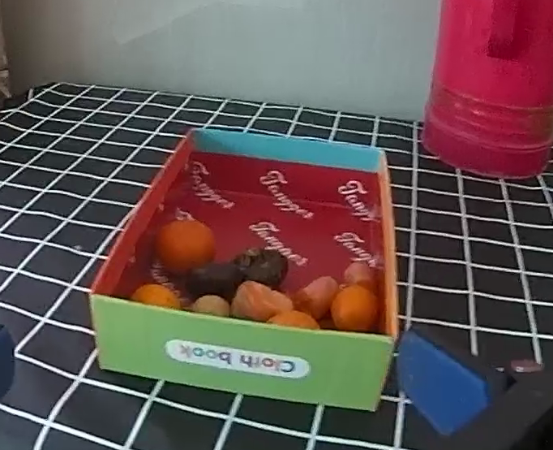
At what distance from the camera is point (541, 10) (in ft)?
1.668

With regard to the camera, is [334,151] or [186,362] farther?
[334,151]

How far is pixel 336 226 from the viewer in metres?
0.495

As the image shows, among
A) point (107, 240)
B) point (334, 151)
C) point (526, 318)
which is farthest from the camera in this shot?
point (334, 151)

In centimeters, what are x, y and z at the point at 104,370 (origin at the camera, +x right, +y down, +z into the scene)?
(-10.0, 8.8, 34.2)

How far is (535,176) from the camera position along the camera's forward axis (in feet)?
1.975

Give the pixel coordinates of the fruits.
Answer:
(250, 286)

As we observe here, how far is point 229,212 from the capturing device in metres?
0.504

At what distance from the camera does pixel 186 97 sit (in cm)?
73.3

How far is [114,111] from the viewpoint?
687mm

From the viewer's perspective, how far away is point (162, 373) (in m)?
0.332

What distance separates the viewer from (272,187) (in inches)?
20.57

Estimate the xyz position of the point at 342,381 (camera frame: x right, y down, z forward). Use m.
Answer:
(0.036, 0.084, 0.317)

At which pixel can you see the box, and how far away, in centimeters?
(242,364), 31.9 centimeters

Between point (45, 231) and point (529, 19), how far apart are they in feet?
1.549

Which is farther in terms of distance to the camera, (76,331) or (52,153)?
(52,153)

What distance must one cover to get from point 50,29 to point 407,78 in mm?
485

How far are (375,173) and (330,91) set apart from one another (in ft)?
0.875

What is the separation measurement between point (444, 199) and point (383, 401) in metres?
0.263
